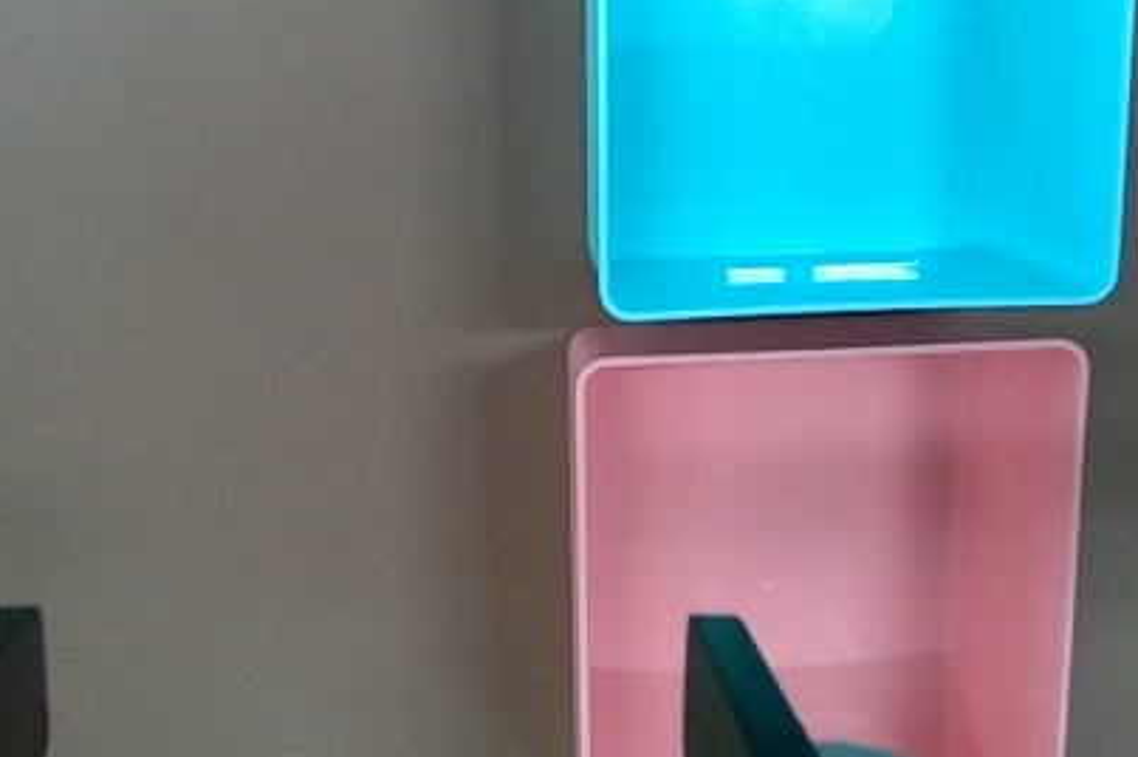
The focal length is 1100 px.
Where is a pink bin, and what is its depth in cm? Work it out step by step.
Position in the image: (871, 498)
Endpoints: (578, 619), (1072, 612)
Apparent size = sqrt((1072 - 578)^2 + (619 - 612)^2) = 494 px
Actual size: about 25.3 cm
Depth = focal length * actual size / apparent size = 1100 * 25.3 / 494 = 56.3 cm
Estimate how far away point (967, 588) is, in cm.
61.5
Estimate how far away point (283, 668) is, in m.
0.624
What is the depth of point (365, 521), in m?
0.612
